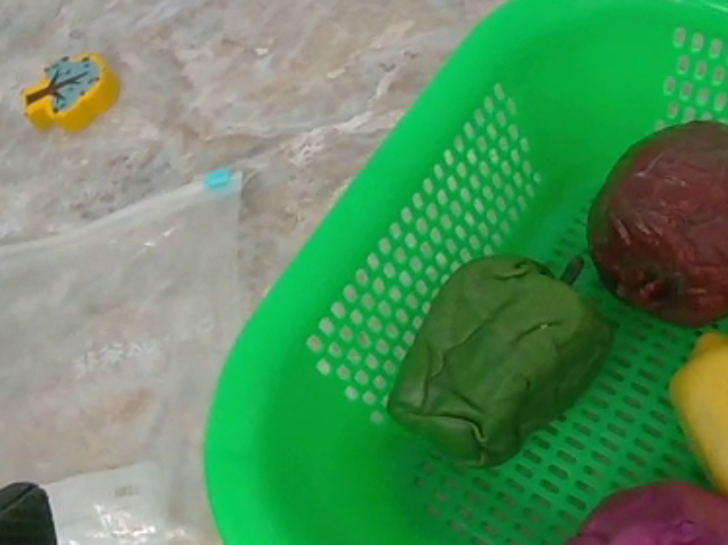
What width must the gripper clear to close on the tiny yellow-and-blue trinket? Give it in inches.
2 in
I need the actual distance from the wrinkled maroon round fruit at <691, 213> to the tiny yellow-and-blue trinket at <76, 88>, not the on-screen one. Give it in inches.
14 in
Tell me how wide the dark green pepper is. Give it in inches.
3 in
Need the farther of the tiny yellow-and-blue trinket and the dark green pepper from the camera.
The tiny yellow-and-blue trinket
